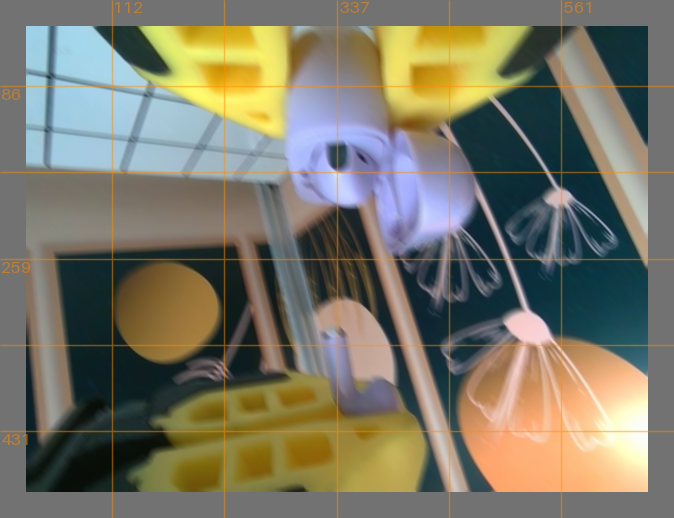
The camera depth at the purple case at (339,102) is 66 millimetres.
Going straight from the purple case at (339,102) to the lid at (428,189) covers 22 millimetres.
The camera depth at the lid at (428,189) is 70 millimetres.
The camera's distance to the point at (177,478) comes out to 78 millimetres.
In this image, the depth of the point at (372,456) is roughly 83 millimetres.
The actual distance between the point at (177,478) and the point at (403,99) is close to 87 millimetres.
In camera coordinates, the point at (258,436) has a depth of 89 millimetres.
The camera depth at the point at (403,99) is 70 millimetres.
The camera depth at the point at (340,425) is 91 millimetres.
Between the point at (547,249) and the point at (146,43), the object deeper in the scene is the point at (547,249).
